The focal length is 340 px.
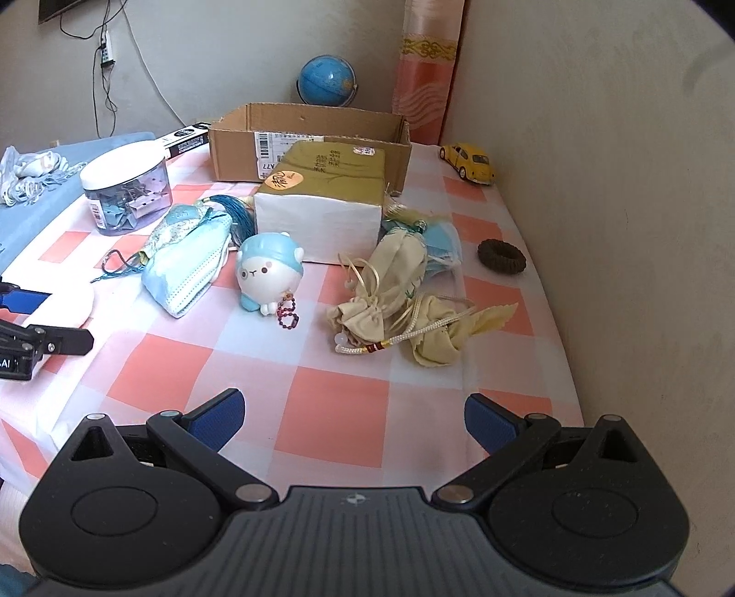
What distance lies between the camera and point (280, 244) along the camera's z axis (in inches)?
8.41

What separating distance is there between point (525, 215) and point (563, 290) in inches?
5.11

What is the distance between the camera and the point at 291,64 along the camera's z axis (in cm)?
106.0

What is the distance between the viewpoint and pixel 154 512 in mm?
44

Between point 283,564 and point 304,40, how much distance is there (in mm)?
1444

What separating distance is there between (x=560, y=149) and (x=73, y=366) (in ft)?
1.496

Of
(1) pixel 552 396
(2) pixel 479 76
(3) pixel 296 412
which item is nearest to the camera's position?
(3) pixel 296 412

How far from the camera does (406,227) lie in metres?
0.254

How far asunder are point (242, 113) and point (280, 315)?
34.6cm

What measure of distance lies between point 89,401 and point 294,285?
15.7cm

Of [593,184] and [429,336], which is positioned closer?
[429,336]

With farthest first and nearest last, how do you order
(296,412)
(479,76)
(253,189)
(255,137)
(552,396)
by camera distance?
(479,76) → (253,189) → (255,137) → (552,396) → (296,412)

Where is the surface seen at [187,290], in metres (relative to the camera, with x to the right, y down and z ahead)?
(-0.118, -0.016, 0.219)

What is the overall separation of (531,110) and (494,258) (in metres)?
0.229

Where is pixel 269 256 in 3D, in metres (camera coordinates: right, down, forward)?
(-0.054, -0.036, 0.208)

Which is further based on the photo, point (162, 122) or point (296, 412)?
point (162, 122)

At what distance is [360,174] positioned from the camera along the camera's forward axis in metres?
0.262

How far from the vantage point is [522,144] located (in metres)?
0.357

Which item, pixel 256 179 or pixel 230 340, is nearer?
pixel 230 340

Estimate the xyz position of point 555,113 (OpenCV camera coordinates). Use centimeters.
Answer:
(21.3, -21.5, 27.5)

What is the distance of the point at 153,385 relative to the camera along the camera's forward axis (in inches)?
6.99

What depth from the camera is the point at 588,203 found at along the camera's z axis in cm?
22.7

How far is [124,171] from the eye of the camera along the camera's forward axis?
0.817ft
